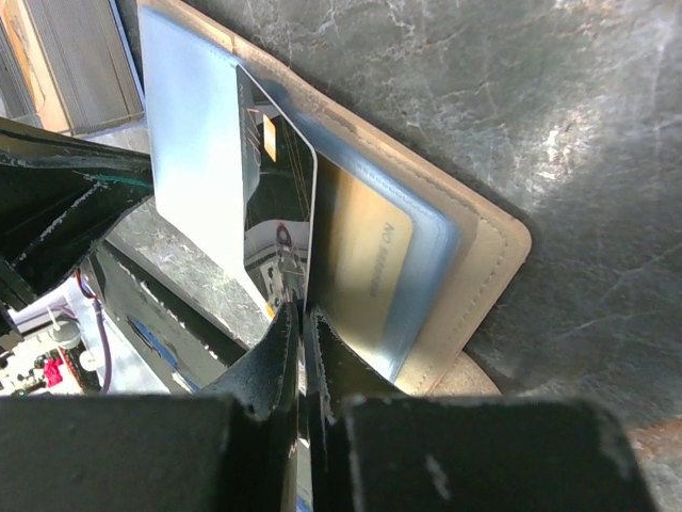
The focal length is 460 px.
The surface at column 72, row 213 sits 182 mm from the camera.
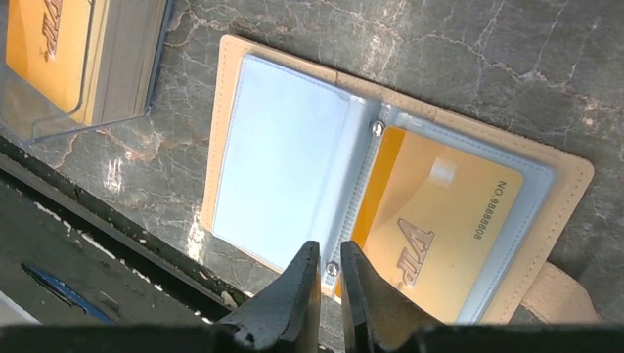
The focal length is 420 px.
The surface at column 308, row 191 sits 191 mm from the camera.
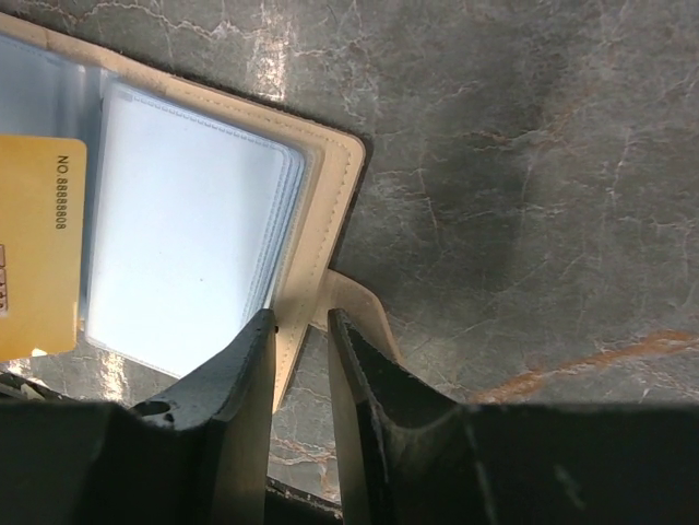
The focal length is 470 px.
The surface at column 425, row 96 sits 122 mm from the camera.
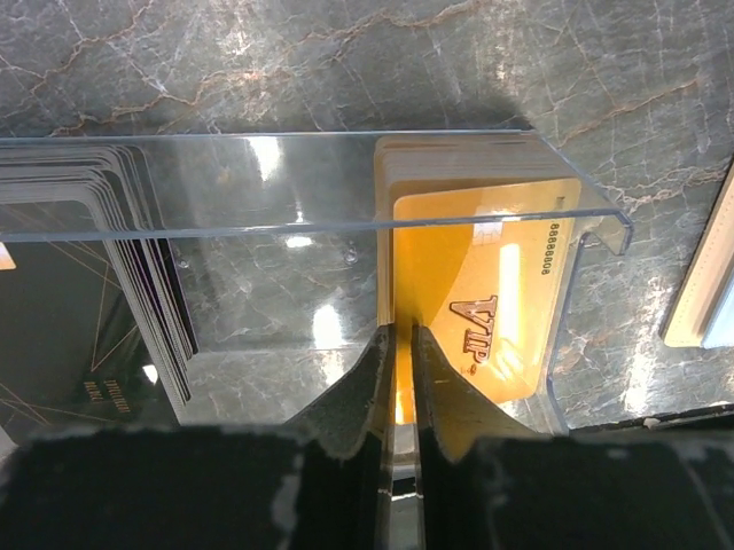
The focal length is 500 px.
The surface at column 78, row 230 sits 129 mm from the camera.
